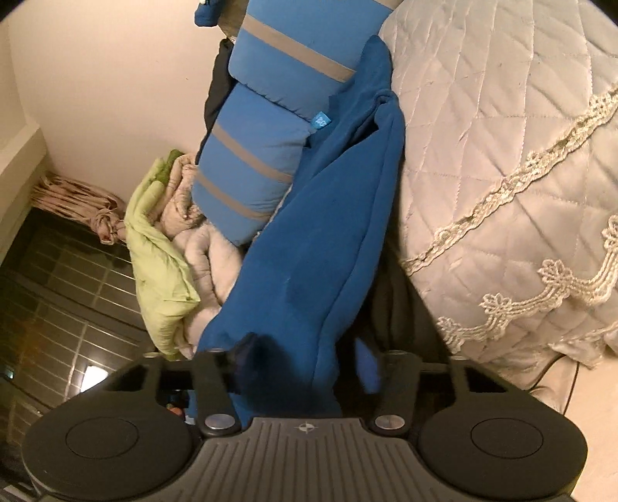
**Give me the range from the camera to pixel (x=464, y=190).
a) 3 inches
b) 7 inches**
b

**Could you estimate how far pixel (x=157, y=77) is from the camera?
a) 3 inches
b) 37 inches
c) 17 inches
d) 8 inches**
b

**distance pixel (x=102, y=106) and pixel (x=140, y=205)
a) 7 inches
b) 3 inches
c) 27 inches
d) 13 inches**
c

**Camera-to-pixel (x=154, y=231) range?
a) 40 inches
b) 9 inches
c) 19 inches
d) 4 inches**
a

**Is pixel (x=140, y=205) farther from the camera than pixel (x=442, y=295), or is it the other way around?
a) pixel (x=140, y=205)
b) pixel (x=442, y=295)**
a

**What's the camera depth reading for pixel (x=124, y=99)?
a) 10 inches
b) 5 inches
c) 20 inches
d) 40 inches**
d

